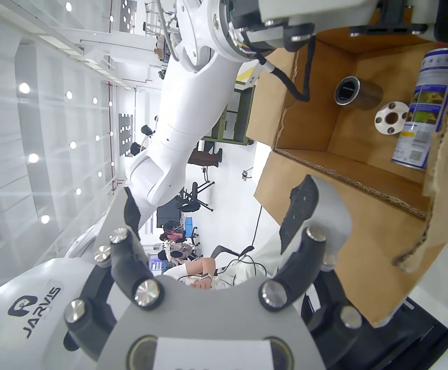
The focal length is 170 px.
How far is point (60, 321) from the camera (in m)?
0.193
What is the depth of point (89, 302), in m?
0.060
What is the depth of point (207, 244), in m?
3.502
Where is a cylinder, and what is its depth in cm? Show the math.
Position in the image: (357, 93)
Edges: (355, 108), (362, 79)
Apparent size = √((362 − 355)² + (108 − 79)²) = 30 px
Real size ≈ 4.9 cm
Depth = focal length × real size / apparent size = 170 × 4.9 / 30 = 27.8 cm
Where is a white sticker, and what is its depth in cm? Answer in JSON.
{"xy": [175, 354], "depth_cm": 4.4}
